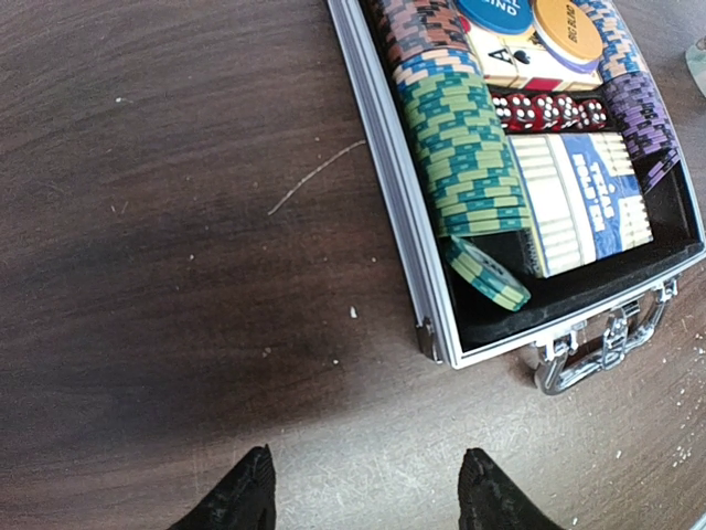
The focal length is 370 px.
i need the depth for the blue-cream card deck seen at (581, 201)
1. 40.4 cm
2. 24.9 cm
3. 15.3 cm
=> 3
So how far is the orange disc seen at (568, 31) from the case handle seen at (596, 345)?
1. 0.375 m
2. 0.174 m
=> 2
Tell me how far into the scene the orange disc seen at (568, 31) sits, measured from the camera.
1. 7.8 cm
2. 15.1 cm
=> 2
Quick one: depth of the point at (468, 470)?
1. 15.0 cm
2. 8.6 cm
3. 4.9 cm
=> 2
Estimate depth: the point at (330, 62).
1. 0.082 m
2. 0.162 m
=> 2
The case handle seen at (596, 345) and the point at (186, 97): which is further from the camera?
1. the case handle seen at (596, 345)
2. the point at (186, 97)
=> 1
